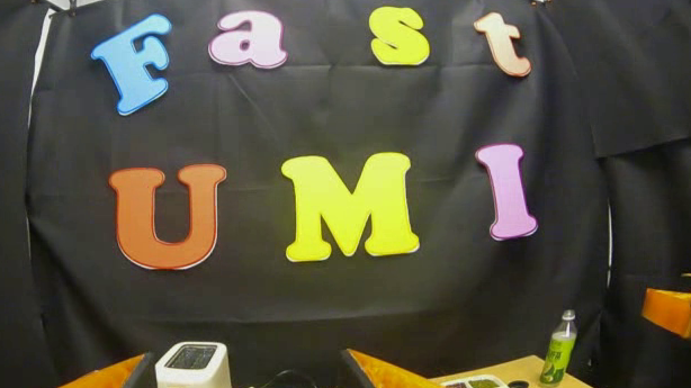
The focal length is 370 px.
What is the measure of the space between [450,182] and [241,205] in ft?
1.79

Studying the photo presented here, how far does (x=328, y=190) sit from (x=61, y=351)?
90.5 cm

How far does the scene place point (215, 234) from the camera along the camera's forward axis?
82.9 centimetres

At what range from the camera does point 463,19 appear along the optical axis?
1037mm

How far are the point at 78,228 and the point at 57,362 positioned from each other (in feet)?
1.52

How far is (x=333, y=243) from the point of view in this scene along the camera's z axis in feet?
2.89

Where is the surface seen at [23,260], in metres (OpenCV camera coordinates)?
(-0.829, 0.202, 0.646)

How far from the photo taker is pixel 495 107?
3.185 ft

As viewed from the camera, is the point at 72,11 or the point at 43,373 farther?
the point at 72,11

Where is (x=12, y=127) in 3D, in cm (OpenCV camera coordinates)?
(-91.3, -23.2, 67.3)

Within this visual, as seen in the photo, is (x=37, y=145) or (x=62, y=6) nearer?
(x=37, y=145)

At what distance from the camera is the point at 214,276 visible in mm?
806

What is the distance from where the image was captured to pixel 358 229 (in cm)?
89.2

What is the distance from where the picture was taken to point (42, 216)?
0.72m

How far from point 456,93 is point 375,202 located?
436 millimetres

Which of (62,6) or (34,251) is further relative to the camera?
(62,6)

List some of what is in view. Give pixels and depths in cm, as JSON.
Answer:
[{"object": "white toaster", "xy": [193, 386], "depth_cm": 47.1}]

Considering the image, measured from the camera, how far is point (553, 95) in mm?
968
